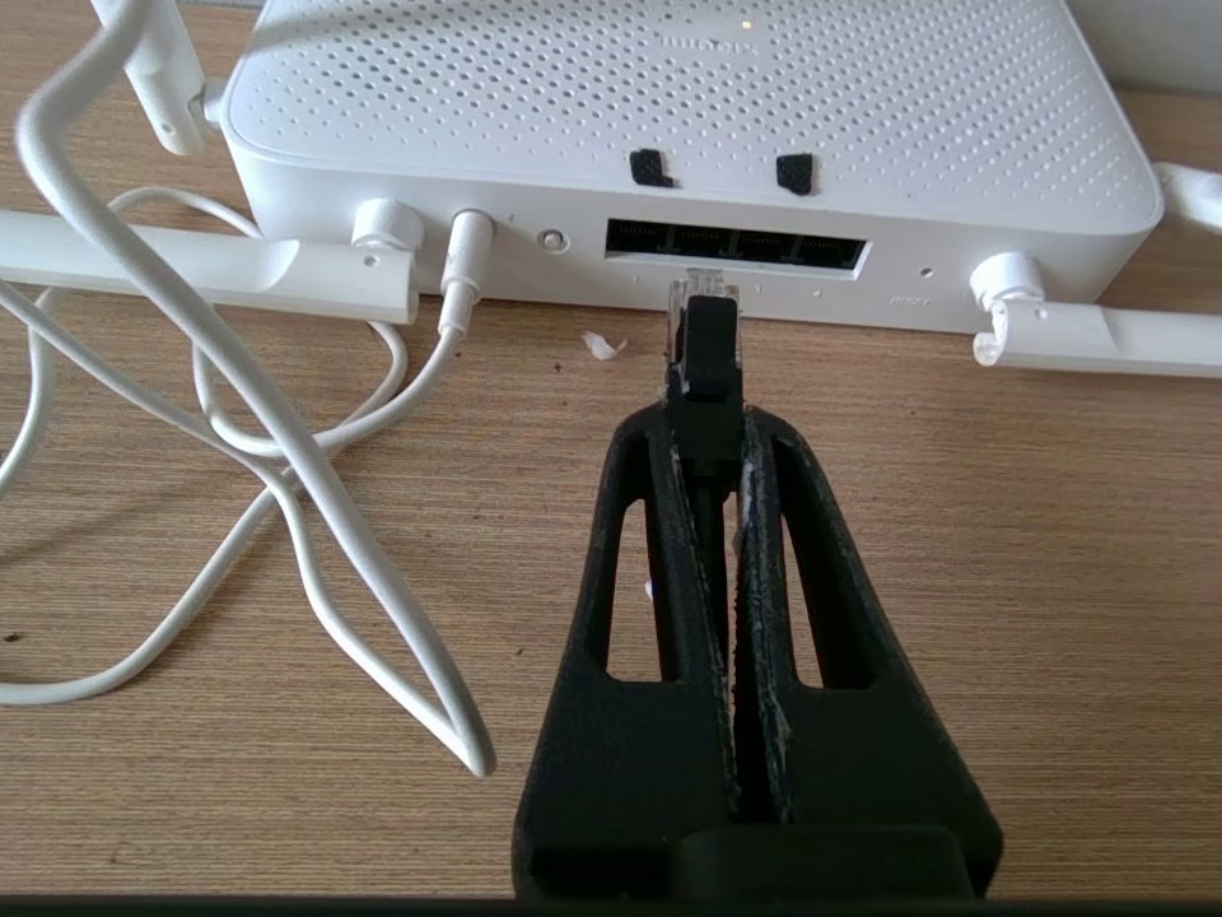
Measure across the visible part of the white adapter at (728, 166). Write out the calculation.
Physical size ≈ 19.6 cm
Edge pixels: (237, 166), (1150, 166)
Size in pixels = 1150 - 237 = 913 px
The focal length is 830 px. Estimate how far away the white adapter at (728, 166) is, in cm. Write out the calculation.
Distance from the camera = focal length * physical size / size in pixels = 830 * 19.6 / 913 = 17.8 cm
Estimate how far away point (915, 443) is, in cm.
18.2
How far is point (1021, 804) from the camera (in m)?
0.14
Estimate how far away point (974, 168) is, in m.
0.18
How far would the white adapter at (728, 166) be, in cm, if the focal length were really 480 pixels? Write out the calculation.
Distance from the camera = focal length * physical size / size in pixels = 480 * 19.6 / 913 = 10.3 cm
